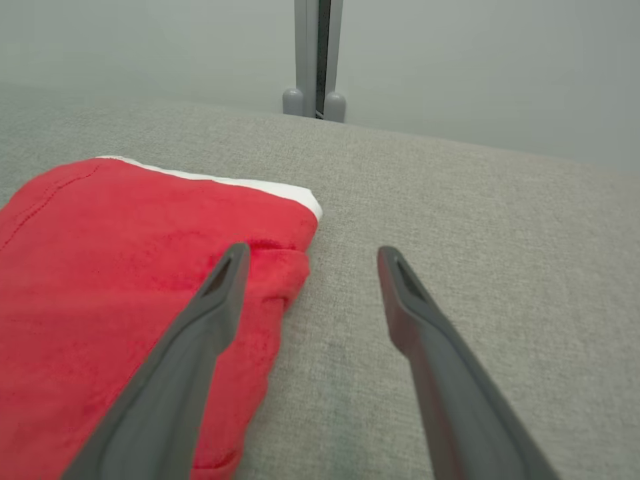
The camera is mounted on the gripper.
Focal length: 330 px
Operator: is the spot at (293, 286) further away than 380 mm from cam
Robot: No
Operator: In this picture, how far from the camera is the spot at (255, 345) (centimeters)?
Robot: Approximately 13.7 cm
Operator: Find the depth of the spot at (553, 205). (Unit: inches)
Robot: Approximately 9.8 in
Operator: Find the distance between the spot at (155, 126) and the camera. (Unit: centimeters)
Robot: Approximately 29.6 cm
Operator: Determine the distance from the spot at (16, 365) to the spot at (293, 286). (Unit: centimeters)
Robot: Approximately 11.3 cm
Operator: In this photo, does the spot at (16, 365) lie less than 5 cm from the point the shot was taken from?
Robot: No
